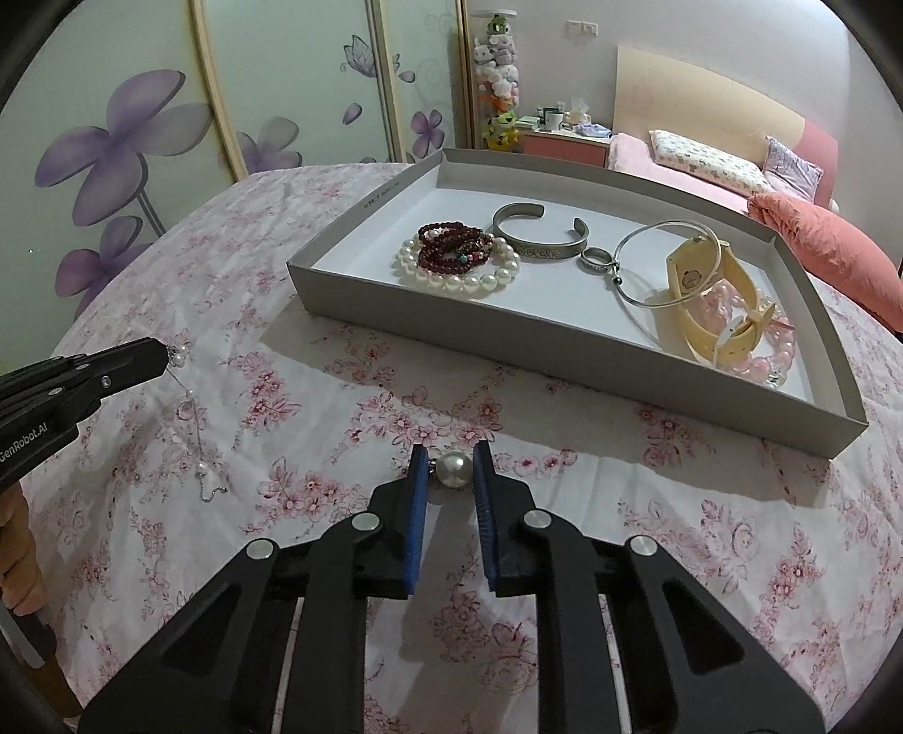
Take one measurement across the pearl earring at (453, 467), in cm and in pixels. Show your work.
True span ≈ 1.4 cm
Opposite edges: (453, 450), (453, 488)
Apparent span = 488 - 450 = 38 px
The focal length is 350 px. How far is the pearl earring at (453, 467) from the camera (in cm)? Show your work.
Depth = focal length · true span / apparent span = 350 · 1.4 / 38 = 12.9 cm
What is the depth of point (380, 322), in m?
0.167
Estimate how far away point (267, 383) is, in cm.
15.9
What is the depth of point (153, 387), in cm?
16.4
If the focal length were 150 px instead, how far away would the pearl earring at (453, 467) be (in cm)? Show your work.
Depth = focal length · true span / apparent span = 150 · 1.4 / 38 = 5.5 cm
